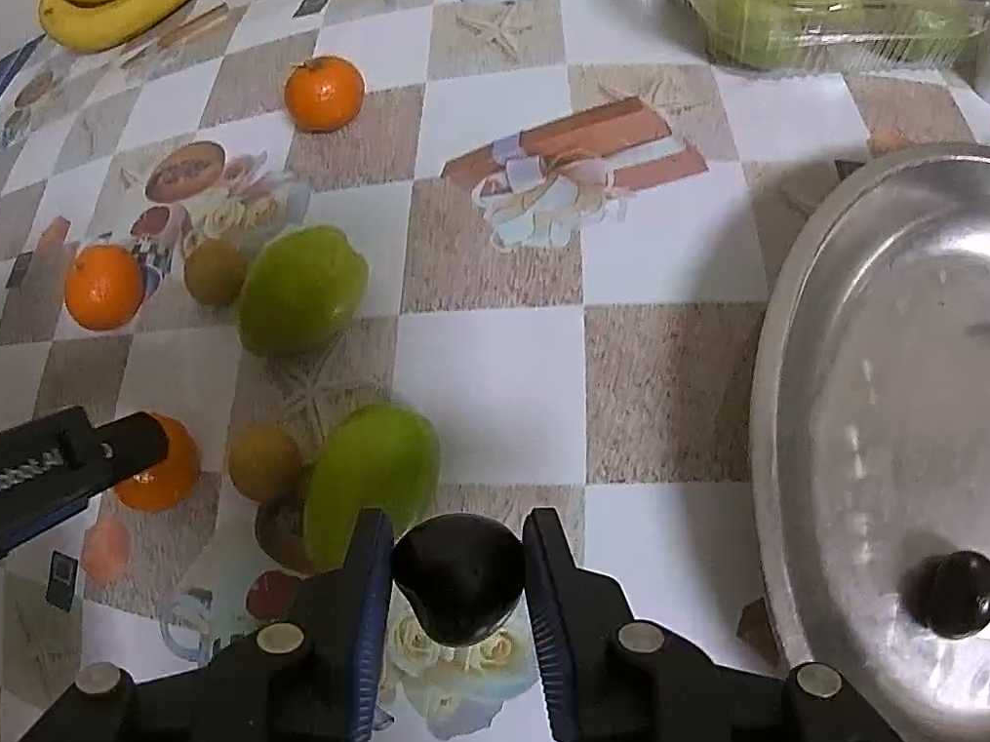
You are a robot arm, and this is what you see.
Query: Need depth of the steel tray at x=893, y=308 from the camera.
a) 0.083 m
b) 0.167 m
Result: b) 0.167 m
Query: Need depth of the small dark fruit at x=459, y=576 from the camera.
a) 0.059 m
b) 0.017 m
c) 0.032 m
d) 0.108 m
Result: d) 0.108 m
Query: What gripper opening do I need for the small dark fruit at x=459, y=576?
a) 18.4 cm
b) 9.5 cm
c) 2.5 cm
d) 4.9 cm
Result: c) 2.5 cm
